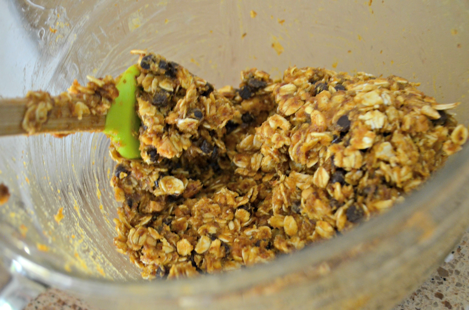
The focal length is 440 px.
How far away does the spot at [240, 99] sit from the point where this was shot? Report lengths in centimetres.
That's 29.3 centimetres.
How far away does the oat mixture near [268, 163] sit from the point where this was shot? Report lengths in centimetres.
That's 26.1 centimetres.
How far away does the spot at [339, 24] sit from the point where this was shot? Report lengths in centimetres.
That's 31.5 centimetres.
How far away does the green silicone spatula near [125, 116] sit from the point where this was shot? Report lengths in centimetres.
That's 25.3 centimetres.
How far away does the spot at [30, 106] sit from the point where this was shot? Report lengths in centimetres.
That's 21.4 centimetres.
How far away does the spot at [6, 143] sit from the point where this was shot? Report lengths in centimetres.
That's 25.5 centimetres.
